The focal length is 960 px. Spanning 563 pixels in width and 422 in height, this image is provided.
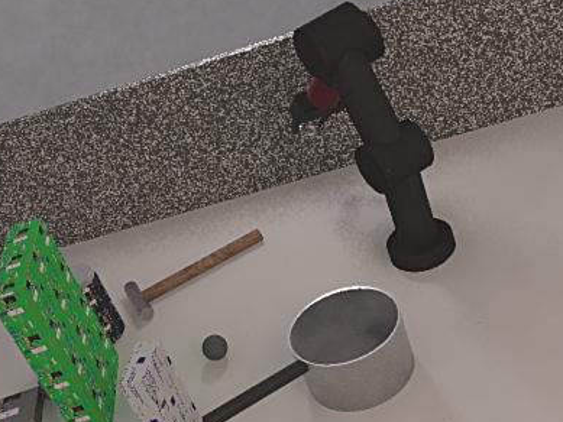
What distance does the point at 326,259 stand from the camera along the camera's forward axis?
5.591ft

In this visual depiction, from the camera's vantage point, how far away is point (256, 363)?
1.529 meters

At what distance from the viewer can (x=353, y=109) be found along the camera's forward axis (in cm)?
149.1

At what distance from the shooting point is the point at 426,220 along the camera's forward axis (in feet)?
5.130

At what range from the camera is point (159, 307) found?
175.1cm

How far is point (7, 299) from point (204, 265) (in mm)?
497

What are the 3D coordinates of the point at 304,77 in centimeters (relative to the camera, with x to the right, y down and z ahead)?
(4.4, -25.6, 184.4)

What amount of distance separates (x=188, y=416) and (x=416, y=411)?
1.094 feet

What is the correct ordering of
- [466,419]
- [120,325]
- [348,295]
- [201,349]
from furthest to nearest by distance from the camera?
[120,325], [201,349], [348,295], [466,419]

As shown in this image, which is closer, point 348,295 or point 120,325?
point 348,295

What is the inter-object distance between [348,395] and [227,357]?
0.926 ft

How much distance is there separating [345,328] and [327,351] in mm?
45

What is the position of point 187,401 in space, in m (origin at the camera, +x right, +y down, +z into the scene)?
(-0.139, 0.281, 1.407)

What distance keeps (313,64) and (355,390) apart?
1.658 ft

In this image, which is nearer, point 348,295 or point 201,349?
point 348,295

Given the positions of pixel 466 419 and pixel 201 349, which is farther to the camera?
pixel 201 349

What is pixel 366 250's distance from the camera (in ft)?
5.530

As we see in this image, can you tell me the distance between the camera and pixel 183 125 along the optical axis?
190.1 cm

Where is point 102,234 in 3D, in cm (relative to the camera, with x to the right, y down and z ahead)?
(-38.3, 5.1, 204.3)

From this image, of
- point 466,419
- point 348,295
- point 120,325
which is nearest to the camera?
point 466,419

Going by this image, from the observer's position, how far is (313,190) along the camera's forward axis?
75.44 inches

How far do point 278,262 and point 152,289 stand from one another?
0.239m

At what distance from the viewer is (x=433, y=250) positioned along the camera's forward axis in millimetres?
1565
